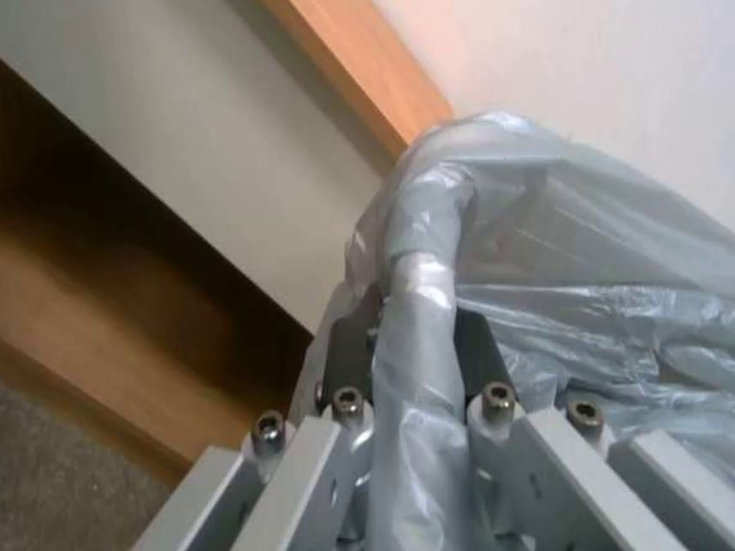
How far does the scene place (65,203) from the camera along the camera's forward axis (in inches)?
20.80

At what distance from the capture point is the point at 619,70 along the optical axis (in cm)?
61.3

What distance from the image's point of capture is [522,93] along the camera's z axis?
2.065 feet

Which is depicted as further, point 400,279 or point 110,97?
point 110,97

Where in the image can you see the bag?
[601, 246]

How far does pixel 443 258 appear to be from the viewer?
141mm

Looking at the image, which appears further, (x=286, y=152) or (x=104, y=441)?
(x=104, y=441)

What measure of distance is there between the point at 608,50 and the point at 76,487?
2.620ft

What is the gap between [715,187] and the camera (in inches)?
27.06

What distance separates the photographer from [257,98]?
1.000 feet

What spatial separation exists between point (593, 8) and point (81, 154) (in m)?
0.73

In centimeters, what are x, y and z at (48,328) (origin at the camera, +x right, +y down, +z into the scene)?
(-34.1, 4.2, 44.6)

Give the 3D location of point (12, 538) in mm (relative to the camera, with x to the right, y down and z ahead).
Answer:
(-337, 187, 397)

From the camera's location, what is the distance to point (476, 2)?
576 mm

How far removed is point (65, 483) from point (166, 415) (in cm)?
10.7

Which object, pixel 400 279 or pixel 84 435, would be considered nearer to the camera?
pixel 400 279

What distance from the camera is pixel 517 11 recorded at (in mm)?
581

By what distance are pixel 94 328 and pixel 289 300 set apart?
0.873ft
